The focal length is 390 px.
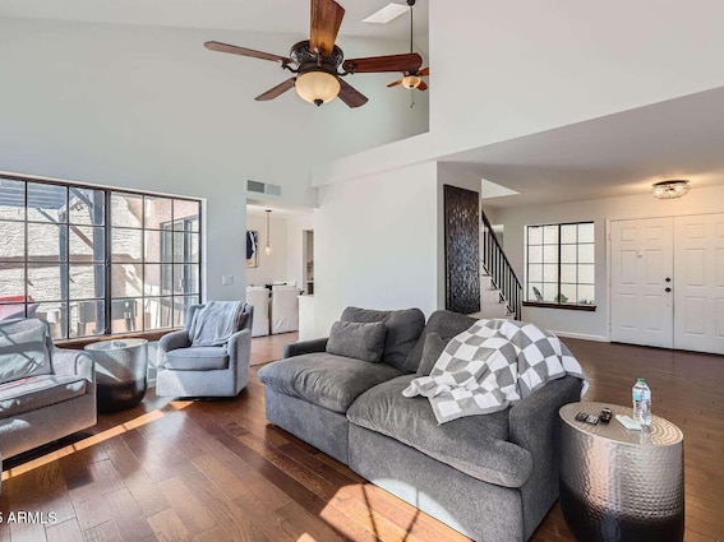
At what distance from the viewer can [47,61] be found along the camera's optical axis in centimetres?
355

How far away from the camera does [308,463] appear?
261cm

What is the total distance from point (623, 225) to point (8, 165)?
301 inches

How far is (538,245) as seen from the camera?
713cm

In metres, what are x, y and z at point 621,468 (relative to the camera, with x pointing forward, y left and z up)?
(1.61, -1.11, -0.84)

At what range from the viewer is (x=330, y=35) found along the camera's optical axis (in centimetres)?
264

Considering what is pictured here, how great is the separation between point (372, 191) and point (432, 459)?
3.35 meters

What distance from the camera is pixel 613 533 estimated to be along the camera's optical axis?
5.33ft

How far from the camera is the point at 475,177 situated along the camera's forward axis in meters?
4.63

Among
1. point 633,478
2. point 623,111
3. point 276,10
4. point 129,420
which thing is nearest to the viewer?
point 633,478

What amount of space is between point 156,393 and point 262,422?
144cm

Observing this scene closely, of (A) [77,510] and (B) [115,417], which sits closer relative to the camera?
(A) [77,510]

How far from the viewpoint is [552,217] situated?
22.3 feet

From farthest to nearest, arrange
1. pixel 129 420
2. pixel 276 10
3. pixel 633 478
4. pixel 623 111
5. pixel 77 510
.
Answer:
pixel 276 10 → pixel 129 420 → pixel 623 111 → pixel 77 510 → pixel 633 478

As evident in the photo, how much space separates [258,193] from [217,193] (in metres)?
0.53

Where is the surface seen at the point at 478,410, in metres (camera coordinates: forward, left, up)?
(2.00, -0.61, -0.73)

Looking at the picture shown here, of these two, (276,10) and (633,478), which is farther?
(276,10)

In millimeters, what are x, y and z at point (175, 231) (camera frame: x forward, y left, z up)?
(4553, 2155, 461)

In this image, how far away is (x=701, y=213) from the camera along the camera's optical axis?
5.32m

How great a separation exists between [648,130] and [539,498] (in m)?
2.89

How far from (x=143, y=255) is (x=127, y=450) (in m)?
2.22

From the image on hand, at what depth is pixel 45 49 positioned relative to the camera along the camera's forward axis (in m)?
3.53

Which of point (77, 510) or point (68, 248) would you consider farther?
point (68, 248)
